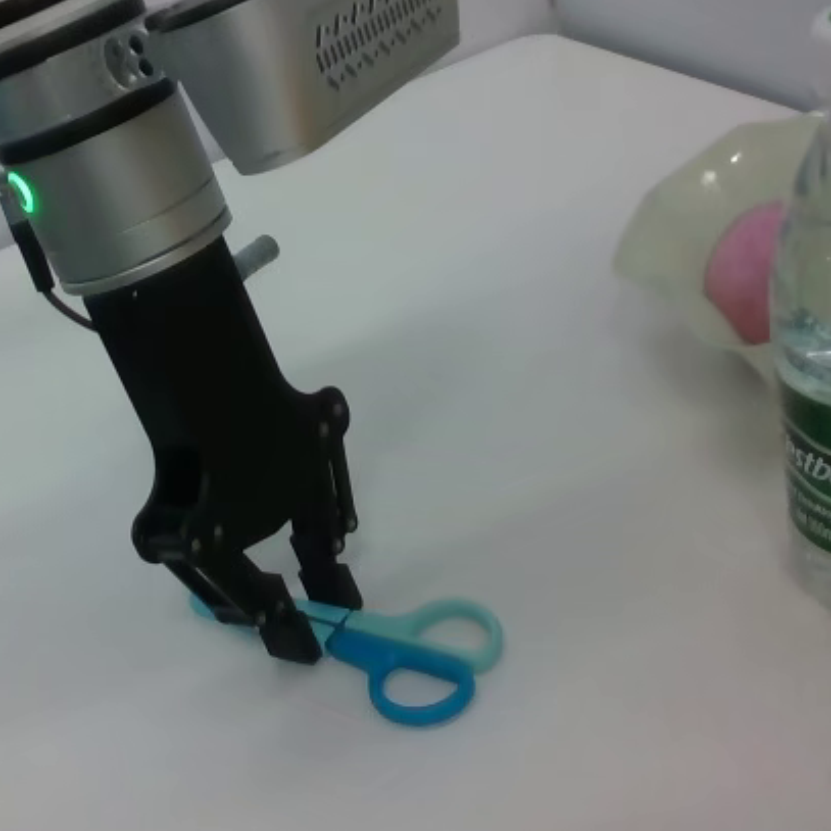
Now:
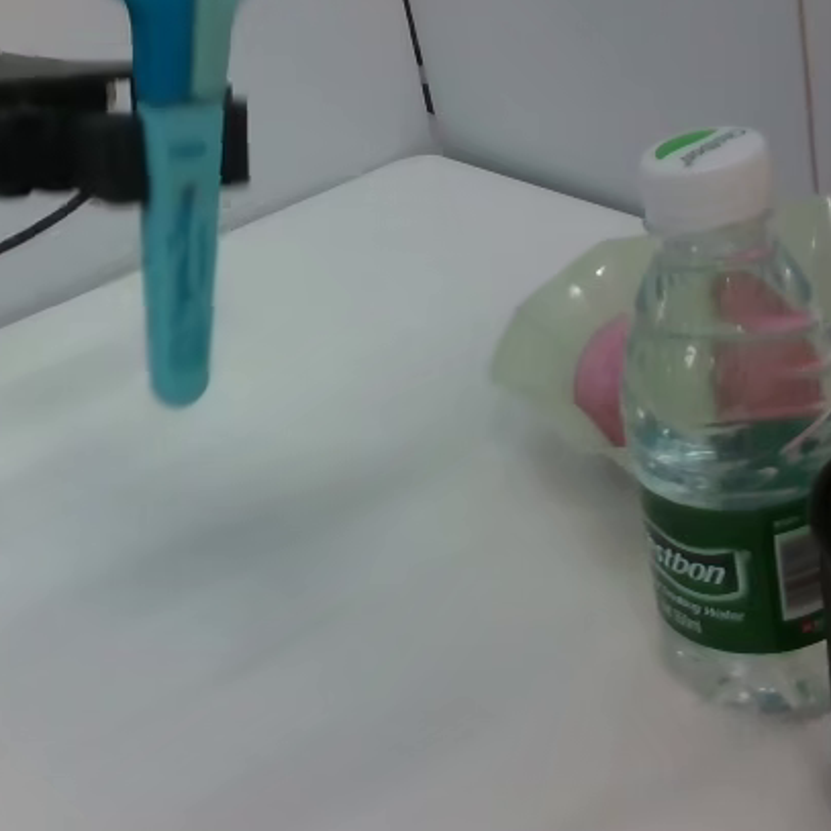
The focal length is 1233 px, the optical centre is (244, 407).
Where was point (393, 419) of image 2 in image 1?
[503, 312]
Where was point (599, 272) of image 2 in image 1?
[734, 159]
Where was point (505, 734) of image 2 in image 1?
[617, 638]
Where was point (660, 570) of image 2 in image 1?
[798, 476]
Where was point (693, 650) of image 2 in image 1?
[824, 560]
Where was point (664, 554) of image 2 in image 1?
[804, 458]
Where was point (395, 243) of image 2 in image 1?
[509, 128]
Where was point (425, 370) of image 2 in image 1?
[539, 262]
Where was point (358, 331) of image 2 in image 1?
[468, 220]
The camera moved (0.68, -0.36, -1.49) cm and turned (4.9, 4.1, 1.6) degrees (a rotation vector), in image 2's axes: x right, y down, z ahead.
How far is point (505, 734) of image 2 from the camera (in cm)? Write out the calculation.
Match in image 1: (617, 638)
Lens distortion: small
Without the rotation = (617, 638) rotated by (-4.9, -4.1, -1.6) degrees = (536, 734)
Shift in x = 536 - 505 = 31 px
Pixels from centre = 536 - 244 = 292 px
Depth = (focal length * move right - pixels from centre * move ahead) / shift = (1233 * 0.68 - 292 * (-1.49)) / 31 = (838.44 - (-435.08)) / 31 = 1273.52 / 31 = 41.1 cm
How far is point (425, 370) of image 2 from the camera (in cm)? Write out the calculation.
Match in image 1: (539, 262)
Lens distortion: small
Without the rotation = (539, 262) rotated by (-4.9, -4.1, -1.6) degrees = (443, 363)
Shift in x = 443 - 425 = 18 px
Pixels from centre = 443 - 244 = 199 px
Depth = (focal length * move right - pixels from centre * move ahead) / shift = (1233 * 0.68 - 199 * (-1.49)) / 18 = (838.44 - (-296.51)) / 18 = 1134.95 / 18 = 63.1 cm
